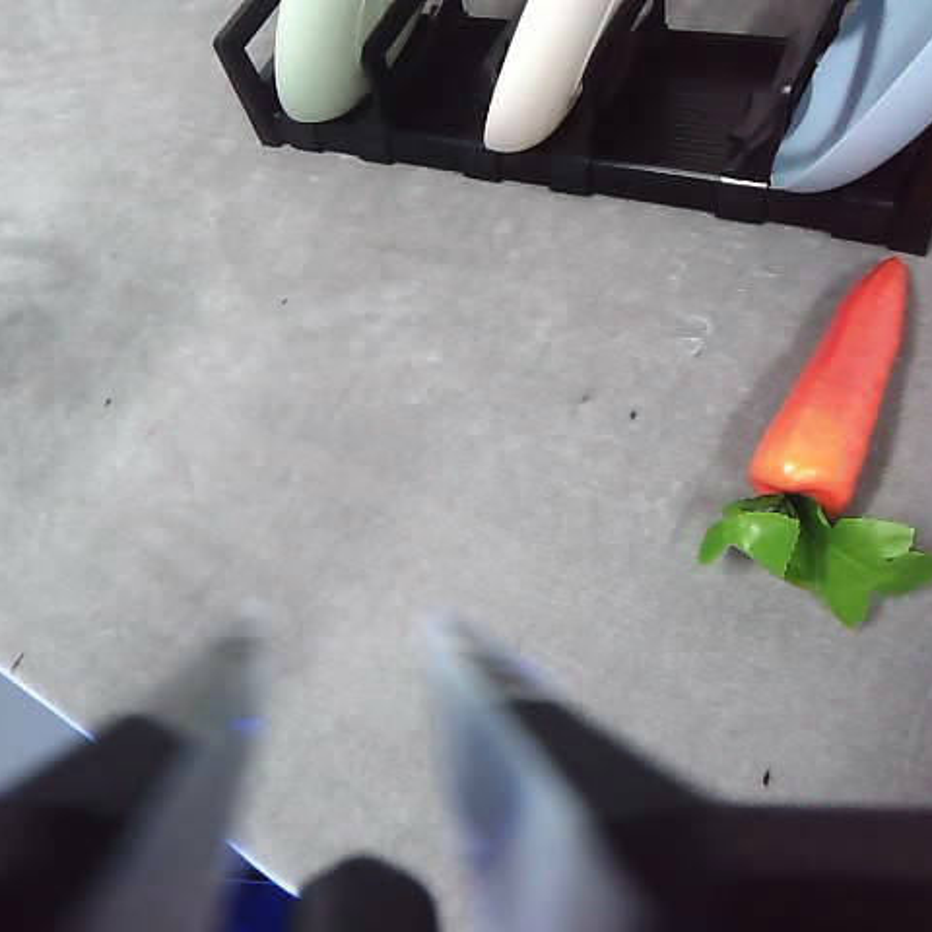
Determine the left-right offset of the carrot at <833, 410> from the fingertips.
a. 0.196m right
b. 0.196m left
a. 0.196m right
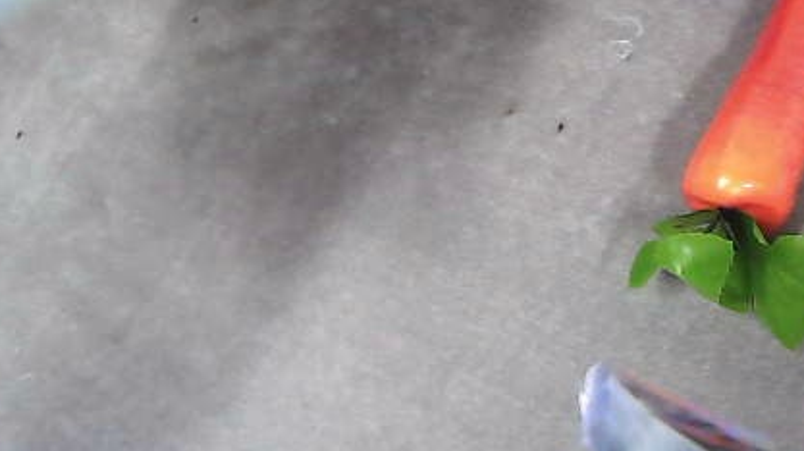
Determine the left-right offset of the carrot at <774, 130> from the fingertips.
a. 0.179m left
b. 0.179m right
b. 0.179m right
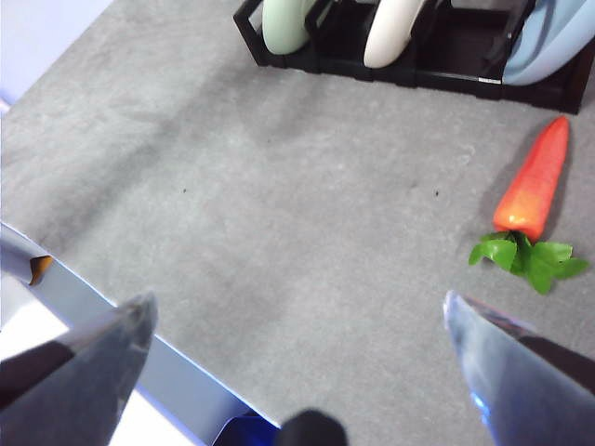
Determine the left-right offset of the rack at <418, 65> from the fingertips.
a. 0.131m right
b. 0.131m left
a. 0.131m right
